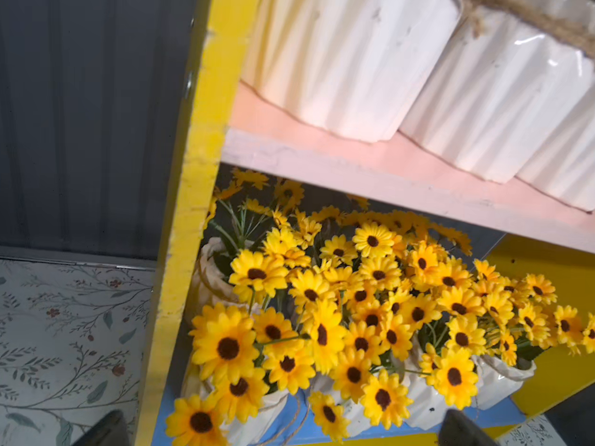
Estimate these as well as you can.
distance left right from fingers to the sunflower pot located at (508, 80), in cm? right by 11
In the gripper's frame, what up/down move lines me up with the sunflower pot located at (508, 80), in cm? up by 9
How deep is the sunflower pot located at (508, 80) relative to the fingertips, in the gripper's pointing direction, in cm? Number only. 11
